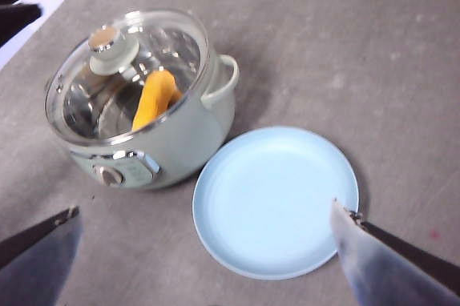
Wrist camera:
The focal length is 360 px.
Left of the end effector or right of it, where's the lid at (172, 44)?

Left.

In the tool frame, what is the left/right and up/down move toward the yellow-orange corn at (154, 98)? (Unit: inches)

Left: 3.1 in / down: 1.9 in.

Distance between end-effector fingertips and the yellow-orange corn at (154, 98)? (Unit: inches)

15.5 in.

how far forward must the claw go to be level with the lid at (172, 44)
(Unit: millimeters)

439 mm.

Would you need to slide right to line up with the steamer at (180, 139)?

No.

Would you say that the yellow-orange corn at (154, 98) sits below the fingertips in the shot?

No.

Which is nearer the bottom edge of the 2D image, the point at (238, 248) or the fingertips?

The point at (238, 248).

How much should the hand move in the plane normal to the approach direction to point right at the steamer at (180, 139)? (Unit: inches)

Left: 1.4 in / down: 3.1 in.

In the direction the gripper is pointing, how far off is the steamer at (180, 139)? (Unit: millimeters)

296 mm.

